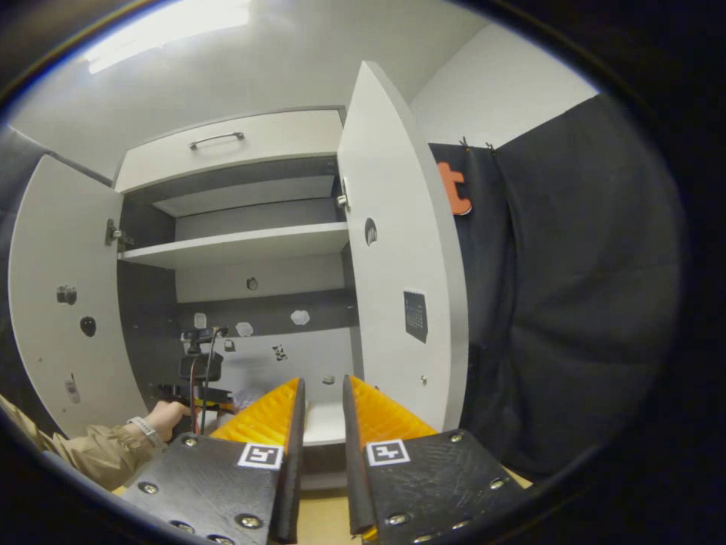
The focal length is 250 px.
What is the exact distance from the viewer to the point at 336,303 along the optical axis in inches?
25.77

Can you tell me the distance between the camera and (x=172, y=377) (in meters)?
0.429

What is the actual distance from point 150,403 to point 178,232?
55.8 cm

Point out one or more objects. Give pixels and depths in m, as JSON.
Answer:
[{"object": "shelf", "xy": [236, 246], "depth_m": 0.420}, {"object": "handle", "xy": [217, 138], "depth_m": 0.367}]

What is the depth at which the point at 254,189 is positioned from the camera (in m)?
0.522

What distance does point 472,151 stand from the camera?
0.983m

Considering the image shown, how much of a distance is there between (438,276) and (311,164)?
0.412 m

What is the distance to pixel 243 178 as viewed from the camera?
433 mm

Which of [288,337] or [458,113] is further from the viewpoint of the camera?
[458,113]

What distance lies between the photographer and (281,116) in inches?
16.05

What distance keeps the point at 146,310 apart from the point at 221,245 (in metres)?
0.283

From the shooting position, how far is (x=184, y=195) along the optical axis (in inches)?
17.49

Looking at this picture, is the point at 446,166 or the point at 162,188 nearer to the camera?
the point at 162,188

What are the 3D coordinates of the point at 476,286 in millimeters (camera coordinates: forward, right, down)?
(897, 460, 59)

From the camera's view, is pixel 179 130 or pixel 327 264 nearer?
pixel 179 130

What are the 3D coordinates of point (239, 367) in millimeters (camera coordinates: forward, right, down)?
(570, -339, 308)

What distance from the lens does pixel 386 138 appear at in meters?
0.186

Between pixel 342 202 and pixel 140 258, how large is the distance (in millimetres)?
446
